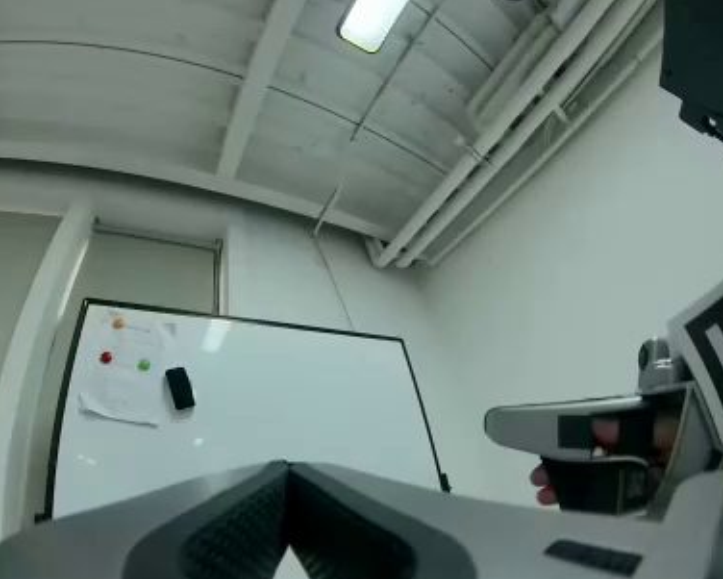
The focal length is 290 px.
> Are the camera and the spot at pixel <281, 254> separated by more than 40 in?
Yes.
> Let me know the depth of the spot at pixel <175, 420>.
~22.2 in.
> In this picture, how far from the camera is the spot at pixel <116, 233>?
~49.6 in.
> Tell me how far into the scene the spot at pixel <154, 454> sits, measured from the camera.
~19.1 in.
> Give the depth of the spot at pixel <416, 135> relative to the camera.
~72.0 in.
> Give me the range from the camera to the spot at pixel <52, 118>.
~35.3 in.
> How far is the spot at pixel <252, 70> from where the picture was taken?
~43.3 in.
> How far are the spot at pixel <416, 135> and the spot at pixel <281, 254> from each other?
~45.3 in.
